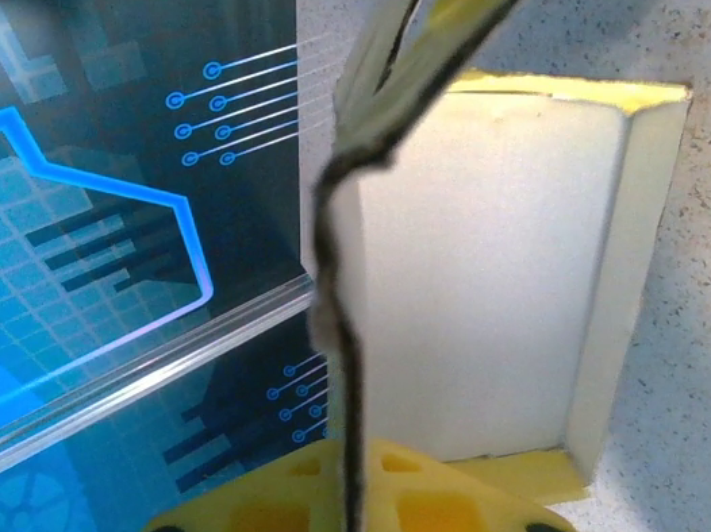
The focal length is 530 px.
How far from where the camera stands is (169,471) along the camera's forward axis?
0.704 meters

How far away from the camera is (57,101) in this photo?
41.4cm

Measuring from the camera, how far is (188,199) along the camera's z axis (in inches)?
22.71

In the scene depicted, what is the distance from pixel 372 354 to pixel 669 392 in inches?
7.44

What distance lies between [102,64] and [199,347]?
455mm

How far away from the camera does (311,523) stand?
67mm

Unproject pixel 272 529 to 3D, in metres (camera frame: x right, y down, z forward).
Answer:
(-0.011, 0.036, 0.071)

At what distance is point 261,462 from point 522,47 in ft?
2.048

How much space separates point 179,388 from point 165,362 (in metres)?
0.044

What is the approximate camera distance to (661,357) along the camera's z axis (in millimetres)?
293

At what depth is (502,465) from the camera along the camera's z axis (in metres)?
0.275

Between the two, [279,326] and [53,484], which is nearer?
[53,484]

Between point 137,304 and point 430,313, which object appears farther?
point 137,304

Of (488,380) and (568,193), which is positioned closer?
(568,193)

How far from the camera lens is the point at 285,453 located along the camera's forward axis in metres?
0.730

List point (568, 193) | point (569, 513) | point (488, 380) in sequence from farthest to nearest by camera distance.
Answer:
point (569, 513)
point (488, 380)
point (568, 193)

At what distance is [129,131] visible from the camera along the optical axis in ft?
1.548

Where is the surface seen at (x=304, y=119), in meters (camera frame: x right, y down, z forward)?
(-0.054, -0.155, 0.560)

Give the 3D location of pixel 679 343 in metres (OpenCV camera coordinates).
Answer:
(0.170, 0.041, 0.278)

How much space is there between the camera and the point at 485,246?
0.223 metres

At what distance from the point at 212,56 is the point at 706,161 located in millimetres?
388

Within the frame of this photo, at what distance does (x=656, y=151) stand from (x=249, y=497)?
214 mm

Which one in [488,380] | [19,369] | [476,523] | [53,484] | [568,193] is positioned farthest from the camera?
[53,484]
